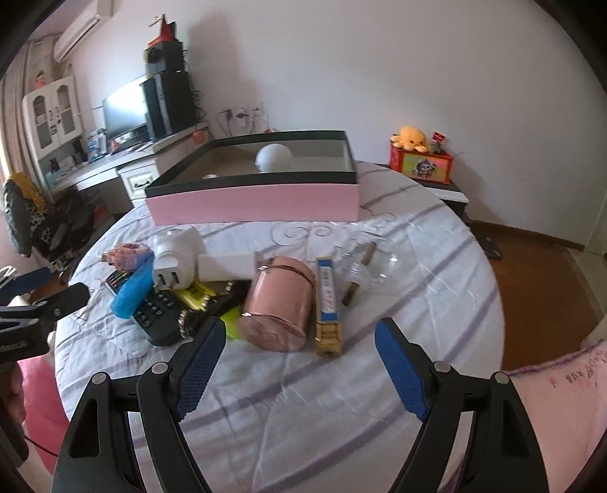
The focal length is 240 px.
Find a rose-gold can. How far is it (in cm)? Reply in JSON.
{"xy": [272, 322], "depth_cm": 13.2}
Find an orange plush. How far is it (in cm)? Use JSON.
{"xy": [412, 139], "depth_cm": 93.7}
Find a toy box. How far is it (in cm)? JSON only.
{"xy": [414, 165], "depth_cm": 101.1}
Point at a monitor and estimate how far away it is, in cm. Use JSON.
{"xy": [125, 108], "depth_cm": 98.0}
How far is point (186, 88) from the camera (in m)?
0.949
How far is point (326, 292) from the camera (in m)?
0.162
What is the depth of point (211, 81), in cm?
101.4
